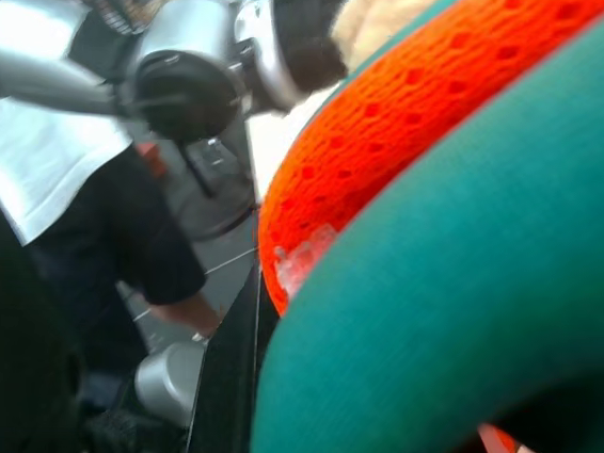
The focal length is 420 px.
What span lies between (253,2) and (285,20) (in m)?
0.027

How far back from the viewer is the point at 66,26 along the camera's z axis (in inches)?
9.72

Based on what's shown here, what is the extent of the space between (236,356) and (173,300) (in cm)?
86.5

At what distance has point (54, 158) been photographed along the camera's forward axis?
619mm

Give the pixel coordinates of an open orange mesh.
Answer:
(449, 87)

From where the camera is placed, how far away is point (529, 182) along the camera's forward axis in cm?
4.8

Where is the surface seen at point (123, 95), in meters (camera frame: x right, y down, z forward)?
(-0.111, -0.082, 0.255)

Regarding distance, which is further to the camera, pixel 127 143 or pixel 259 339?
pixel 127 143

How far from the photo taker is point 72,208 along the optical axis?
668mm

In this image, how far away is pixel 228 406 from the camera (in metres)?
0.061

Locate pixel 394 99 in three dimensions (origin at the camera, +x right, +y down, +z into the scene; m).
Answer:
(0.012, -0.017, 0.057)

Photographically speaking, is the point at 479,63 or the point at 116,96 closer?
the point at 479,63

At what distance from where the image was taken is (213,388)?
0.063 m

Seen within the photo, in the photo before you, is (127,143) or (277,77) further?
(127,143)

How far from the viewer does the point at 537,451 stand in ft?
0.205

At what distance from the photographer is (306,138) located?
0.203 feet

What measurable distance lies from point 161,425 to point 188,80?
0.320 meters

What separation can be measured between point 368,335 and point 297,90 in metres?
0.212
